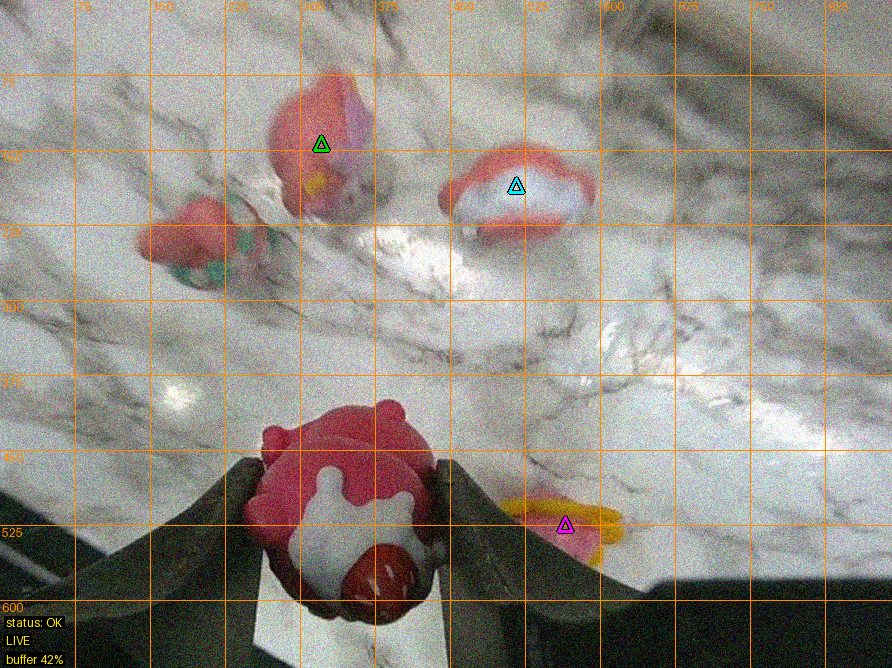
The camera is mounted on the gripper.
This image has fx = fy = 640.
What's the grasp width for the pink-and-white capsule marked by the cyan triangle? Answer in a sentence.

The width across the pink-and-white capsule marked by the cyan triangle works out to 4.0 cm.

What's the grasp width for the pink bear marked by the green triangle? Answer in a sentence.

The width of the pink bear marked by the green triangle is 3.9 cm.

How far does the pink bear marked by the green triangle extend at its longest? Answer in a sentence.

The maximum extent of the pink bear marked by the green triangle is roughly 5.8 cm.

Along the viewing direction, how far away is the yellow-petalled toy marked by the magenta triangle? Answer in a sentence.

The yellow-petalled toy marked by the magenta triangle is at a depth of 23.9 cm.

